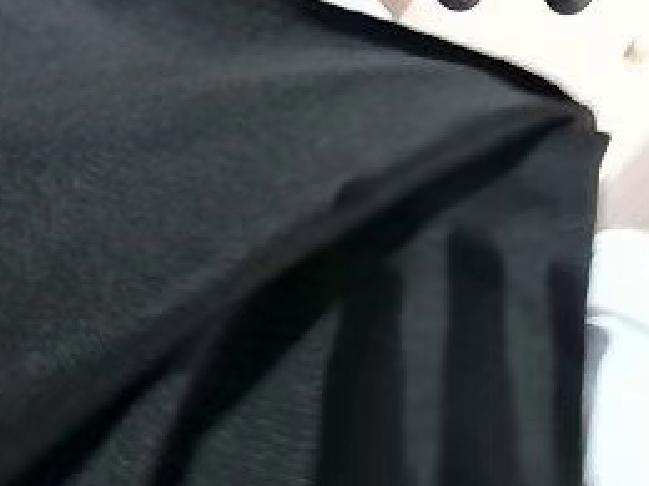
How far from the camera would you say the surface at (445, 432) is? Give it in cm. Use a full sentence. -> The range from the camera to the surface at (445, 432) is 12.9 cm.
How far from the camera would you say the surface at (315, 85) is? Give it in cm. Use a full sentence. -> Looking through the camera, the surface at (315, 85) is about 16.8 cm away.
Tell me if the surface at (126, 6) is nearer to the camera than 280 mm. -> yes
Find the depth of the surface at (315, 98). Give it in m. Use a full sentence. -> The surface at (315, 98) has a depth from the camera of 0.165 m.
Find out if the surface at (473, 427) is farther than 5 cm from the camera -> yes
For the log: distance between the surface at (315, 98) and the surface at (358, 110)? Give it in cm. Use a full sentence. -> In the real scene, the surface at (315, 98) and the surface at (358, 110) are separated by 0.9 cm, point to point.
